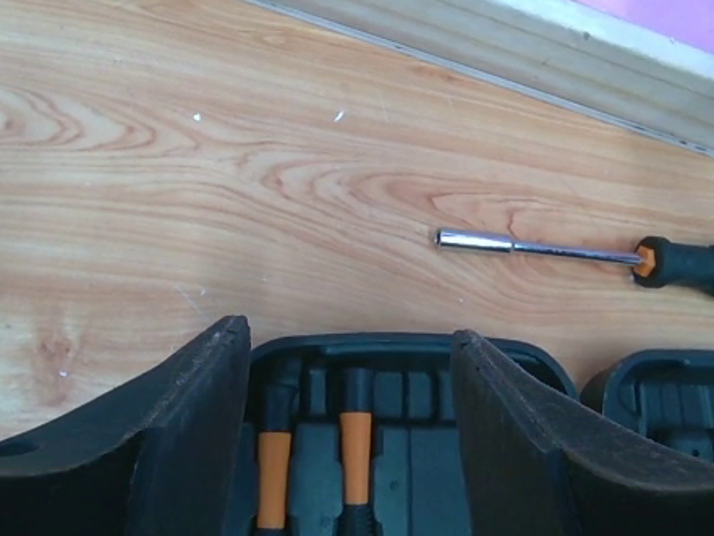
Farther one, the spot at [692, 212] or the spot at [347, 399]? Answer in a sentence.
Seen from the camera, of the spot at [692, 212] and the spot at [347, 399] the further one is the spot at [692, 212].
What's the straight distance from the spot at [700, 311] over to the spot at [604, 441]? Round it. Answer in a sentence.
A string stretched from the spot at [700, 311] to the spot at [604, 441] would measure 27 centimetres.
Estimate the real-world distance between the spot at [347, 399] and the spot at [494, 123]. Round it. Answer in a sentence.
The Euclidean distance from the spot at [347, 399] to the spot at [494, 123] measures 16 centimetres.
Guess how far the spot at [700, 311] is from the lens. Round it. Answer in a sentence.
The camera sees the spot at [700, 311] at a depth of 32 centimetres.
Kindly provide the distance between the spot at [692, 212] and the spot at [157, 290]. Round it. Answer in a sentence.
The Euclidean distance from the spot at [692, 212] to the spot at [157, 290] measures 27 centimetres.
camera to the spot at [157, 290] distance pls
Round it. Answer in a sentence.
The range from the camera to the spot at [157, 290] is 25 centimetres.
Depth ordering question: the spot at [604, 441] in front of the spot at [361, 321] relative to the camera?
Yes
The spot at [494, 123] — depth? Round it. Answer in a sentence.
In this image, the depth of the spot at [494, 123] is roughly 31 centimetres.
